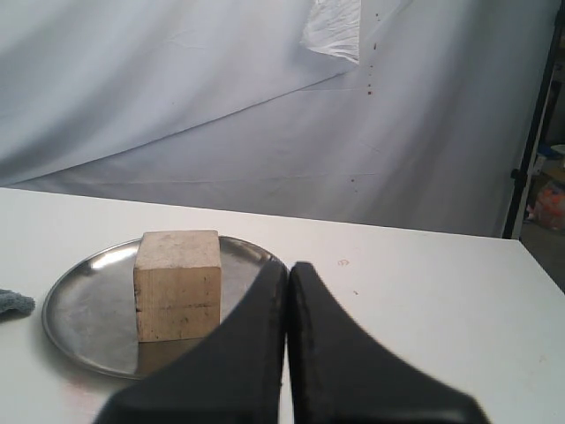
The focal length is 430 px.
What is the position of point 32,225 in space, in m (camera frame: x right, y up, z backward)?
(-0.357, -0.045, -0.629)

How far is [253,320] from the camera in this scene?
0.084 metres

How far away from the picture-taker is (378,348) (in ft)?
0.244

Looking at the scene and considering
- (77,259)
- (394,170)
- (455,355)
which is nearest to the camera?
(455,355)

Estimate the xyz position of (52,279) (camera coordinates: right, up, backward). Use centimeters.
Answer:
(-26.6, -9.9, -50.9)

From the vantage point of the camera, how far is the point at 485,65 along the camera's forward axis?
112.2cm

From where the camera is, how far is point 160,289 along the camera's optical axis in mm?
404

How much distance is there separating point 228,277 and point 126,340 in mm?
144

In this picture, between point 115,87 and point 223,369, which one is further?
point 115,87

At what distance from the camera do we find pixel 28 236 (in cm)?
60.1

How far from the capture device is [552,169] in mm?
2786

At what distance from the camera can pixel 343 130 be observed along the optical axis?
1200mm

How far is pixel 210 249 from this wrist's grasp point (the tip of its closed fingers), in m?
0.323

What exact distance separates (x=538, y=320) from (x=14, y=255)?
63.4 cm

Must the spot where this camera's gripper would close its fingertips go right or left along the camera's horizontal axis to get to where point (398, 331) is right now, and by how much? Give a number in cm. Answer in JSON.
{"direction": "right", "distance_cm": 12.3}

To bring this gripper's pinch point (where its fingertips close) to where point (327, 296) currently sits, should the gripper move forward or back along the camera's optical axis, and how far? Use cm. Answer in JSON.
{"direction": "back", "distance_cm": 2.5}

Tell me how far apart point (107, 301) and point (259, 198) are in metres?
0.823

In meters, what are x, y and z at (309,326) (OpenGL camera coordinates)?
(0.005, -0.025, -0.082)

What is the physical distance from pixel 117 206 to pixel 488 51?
96.3cm

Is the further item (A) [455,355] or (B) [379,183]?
(B) [379,183]

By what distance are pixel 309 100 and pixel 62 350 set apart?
915mm

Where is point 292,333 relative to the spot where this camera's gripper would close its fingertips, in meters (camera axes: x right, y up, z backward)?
(0.001, 0.002, 0.020)

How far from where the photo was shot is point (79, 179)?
1285 millimetres

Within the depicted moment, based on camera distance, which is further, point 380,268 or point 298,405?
point 380,268

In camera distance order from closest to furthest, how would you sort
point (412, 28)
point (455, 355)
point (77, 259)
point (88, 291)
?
point (455, 355), point (88, 291), point (77, 259), point (412, 28)

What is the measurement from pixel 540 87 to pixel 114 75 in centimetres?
110.7

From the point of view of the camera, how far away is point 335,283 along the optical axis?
0.542 m
